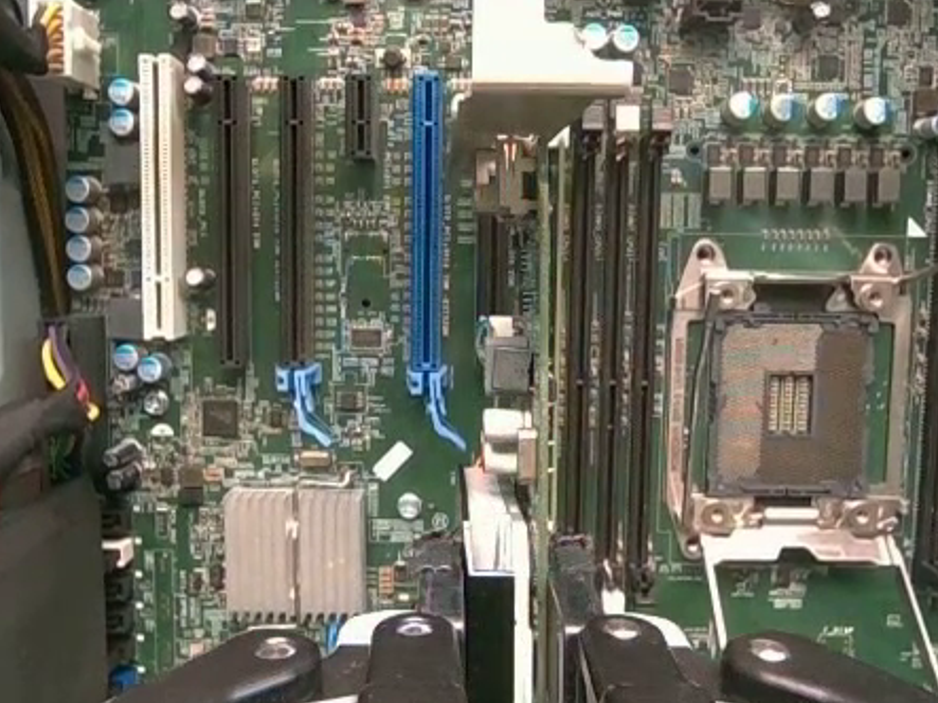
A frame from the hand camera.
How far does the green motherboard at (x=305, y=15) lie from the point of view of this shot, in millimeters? 259 millimeters
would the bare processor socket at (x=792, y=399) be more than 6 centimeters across yes
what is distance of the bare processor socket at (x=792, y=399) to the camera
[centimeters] 26.6 centimeters
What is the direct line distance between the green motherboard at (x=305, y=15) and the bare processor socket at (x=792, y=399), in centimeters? 19.6 centimeters
